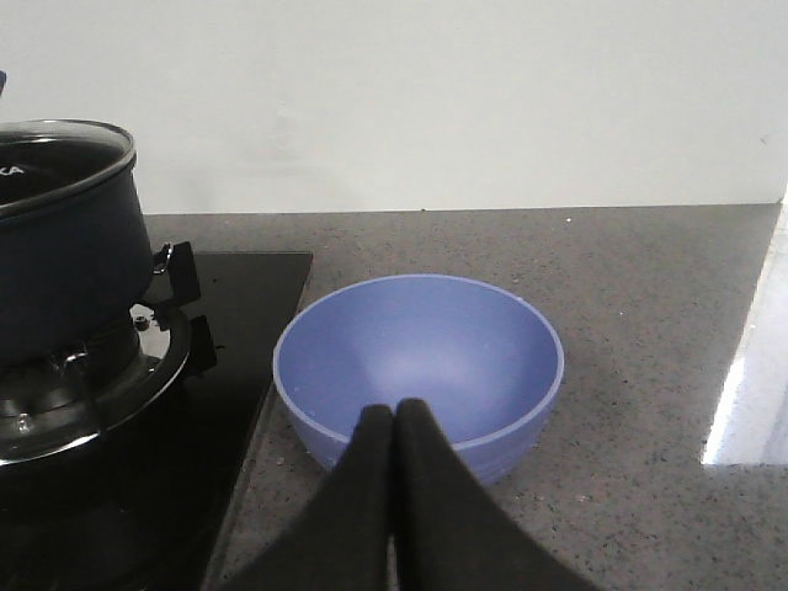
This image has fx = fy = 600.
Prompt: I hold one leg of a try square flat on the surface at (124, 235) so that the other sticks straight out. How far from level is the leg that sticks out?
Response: Roughly 1°.

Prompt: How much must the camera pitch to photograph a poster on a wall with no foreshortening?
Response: Roughly 32°.

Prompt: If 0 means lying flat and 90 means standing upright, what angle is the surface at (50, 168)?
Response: Roughly 7°.

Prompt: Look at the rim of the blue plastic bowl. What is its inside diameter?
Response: Roughly 14 cm.

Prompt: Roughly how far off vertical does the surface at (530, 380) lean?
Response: Roughly 18°.

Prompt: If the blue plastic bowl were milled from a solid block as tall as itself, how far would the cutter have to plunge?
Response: Roughly 7 cm.

